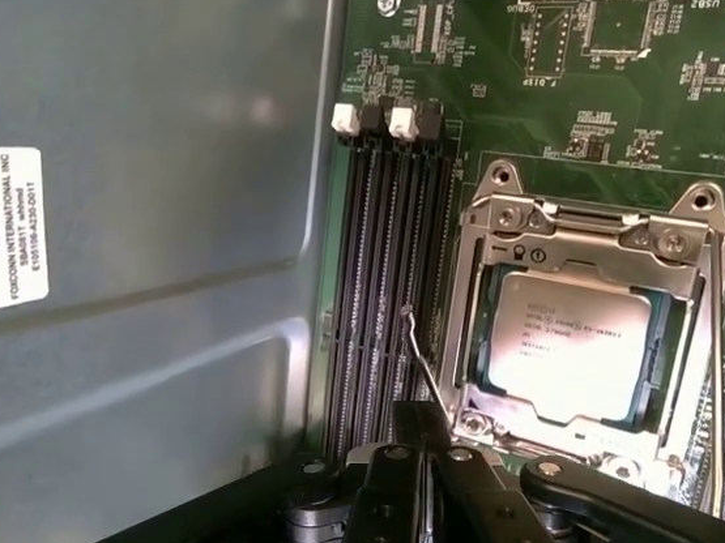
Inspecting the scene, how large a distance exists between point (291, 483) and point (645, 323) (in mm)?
104

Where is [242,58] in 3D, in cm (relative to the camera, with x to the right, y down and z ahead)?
(-3.3, -5.9, 14.2)

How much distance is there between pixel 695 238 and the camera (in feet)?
0.44

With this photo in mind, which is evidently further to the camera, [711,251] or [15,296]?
[711,251]

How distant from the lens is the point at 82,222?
11.0 cm

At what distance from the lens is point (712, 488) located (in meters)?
0.14

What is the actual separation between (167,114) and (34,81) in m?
0.03

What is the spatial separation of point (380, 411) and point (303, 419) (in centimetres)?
3.6

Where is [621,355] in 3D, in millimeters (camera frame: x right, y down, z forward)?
(74, 24, 145)

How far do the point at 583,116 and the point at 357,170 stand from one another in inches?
2.90

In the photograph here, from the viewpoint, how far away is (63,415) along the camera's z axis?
117mm

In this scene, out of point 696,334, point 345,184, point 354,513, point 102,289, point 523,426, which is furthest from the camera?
point 345,184

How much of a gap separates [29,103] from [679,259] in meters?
0.16

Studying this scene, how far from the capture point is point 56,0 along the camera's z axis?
96mm

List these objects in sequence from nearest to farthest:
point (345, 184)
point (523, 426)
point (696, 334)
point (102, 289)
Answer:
point (102, 289), point (696, 334), point (523, 426), point (345, 184)

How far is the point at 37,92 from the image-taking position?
0.10 m

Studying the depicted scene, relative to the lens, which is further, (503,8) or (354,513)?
(503,8)

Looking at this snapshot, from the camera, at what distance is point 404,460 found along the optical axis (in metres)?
0.11

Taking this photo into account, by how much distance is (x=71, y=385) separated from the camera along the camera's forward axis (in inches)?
4.58

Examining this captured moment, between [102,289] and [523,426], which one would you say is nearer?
[102,289]

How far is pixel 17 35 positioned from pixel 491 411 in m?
0.15

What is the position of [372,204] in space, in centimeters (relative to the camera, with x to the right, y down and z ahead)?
(0.4, -2.3, 17.7)

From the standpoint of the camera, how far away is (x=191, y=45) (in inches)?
4.95
